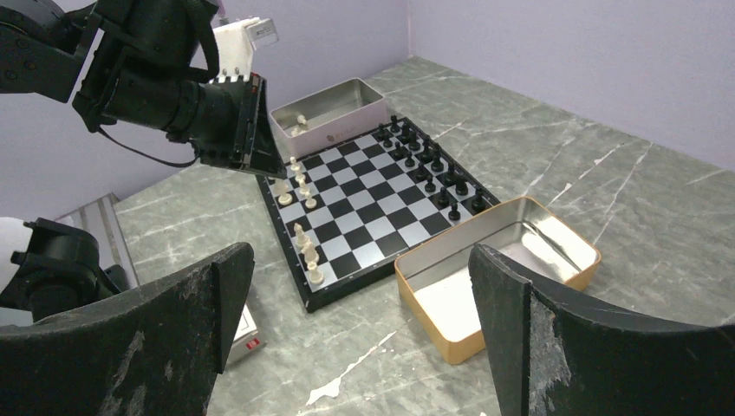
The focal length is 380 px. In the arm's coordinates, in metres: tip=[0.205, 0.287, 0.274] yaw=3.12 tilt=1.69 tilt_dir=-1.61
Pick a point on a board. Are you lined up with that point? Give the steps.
Board: pixel (376, 216)
Where the gripper would land if lowered vertically: below the picture
Offset right in the picture ≈ -0.025 m
Offset up in the picture ≈ 0.267 m
Picture right, in the arm's axes = (cos(yaw), sin(yaw)) = (cos(3.12), sin(3.12)) = (-1.000, 0.022)
Picture up, in the arm's axes = (-sin(yaw), cos(yaw)) = (-0.022, -1.000)
Move = offset right × picture right + offset up × picture up = -0.025 × (-1.000, 0.022) + 0.267 × (-0.022, -1.000) = (0.019, -0.268) m
Target = tip + move = (0.205, 0.287) + (0.019, -0.268) = (0.224, 0.019) m
Distance to move = √(0.019² + (-0.268)²) = 0.269 m
Lined up (within 0.02 m)? 0.269 ≥ 0.02, so no
